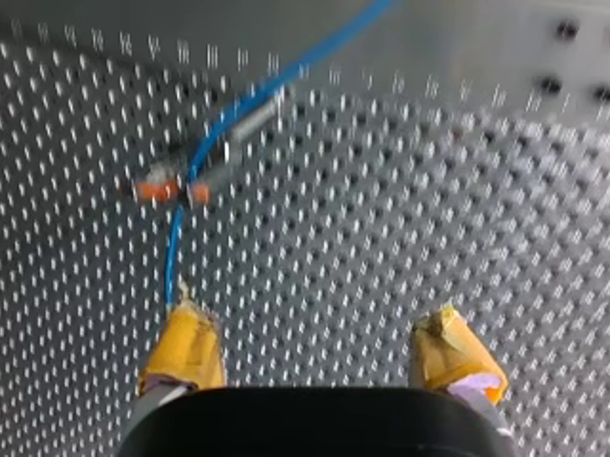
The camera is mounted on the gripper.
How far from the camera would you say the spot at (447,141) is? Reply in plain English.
Depth: 14.2 inches.
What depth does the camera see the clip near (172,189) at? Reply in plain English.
9.4 inches, roughly.
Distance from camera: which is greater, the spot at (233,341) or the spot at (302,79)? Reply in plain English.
It's the spot at (233,341).
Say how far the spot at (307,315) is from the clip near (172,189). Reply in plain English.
About 8.7 inches apart.
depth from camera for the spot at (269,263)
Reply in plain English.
Depth: 16.7 inches.
